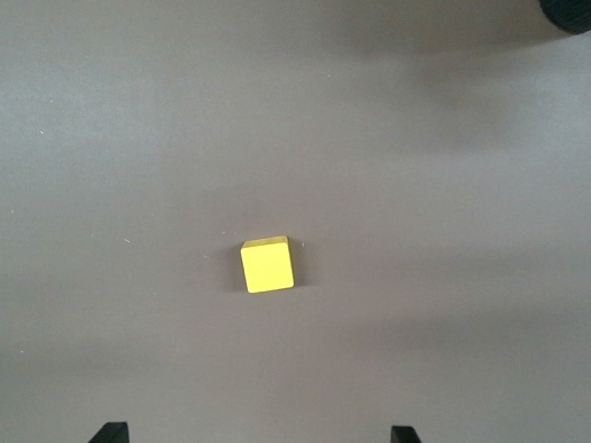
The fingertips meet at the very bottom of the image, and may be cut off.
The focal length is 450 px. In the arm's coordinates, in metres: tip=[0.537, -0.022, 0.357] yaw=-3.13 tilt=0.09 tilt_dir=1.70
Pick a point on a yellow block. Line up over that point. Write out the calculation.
Yellow block: at (265, 256)
Spot straight below the gripper: (276, 271)
Gap right in the image ~ -0.011 m
Gap up in the image ~ 0.016 m
Image right, in the arm's axes = (cos(yaw), sin(yaw)) = (cos(-3.13), sin(-3.13)) = (-1.000, -0.012)
Image up, in the arm's axes = (-sin(yaw), cos(yaw)) = (0.012, -1.000)
Move = gap right * image right + gap up * image up = -0.011 * (-1.000, -0.012) + 0.016 * (0.012, -1.000) = (0.011, -0.016) m
Goal = tip + move = (0.537, -0.022) + (0.011, -0.016) = (0.548, -0.038) m
Length of the move = sqrt(0.011**2 + (-0.016)**2) = 0.019 m
Lined up before moving (within 0.02 m)? 0.019 < 0.02, so yes
